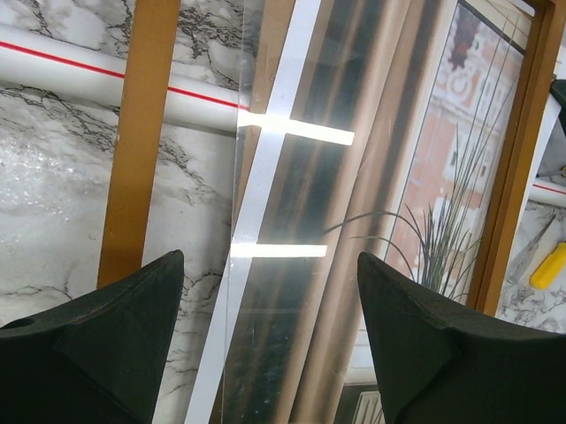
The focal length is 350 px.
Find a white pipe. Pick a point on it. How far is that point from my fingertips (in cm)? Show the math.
Where the fingertips would meet: pixel (270, 260), depth ≈ 14.9 cm
White pipe: pixel (545, 192), depth ≈ 38.8 cm
Ahead = object depth − fingertip depth = 38.8 − 14.9 = 23.9 cm
Right of the fingertips ≈ 30.0 cm
Down from the fingertips ≈ -4.6 cm
Straight-line distance = √(ahead² + right² + down²) = √(23.9² + 30.0² + (-4.6)²) = 38.6 cm
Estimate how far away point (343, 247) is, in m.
0.257
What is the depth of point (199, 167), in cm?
22.8
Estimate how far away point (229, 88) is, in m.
0.234
